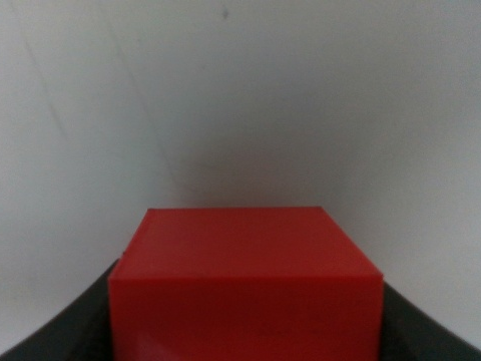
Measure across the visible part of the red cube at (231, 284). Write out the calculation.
Actual span: about 5.1 cm
Endpoints: (108, 284), (383, 284)
Span in the image = 383 - 108 = 275 px
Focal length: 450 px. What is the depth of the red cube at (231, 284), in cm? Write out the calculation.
Distance from the camera = focal length * actual span / span in the image = 450 * 5.1 / 275 = 8.3 cm
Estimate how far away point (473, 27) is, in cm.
12.8
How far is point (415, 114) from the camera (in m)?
0.132
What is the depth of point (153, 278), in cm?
8.3
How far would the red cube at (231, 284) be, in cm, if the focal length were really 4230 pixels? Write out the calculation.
Distance from the camera = focal length * actual span / span in the image = 4230 * 5.1 / 275 = 78.4 cm
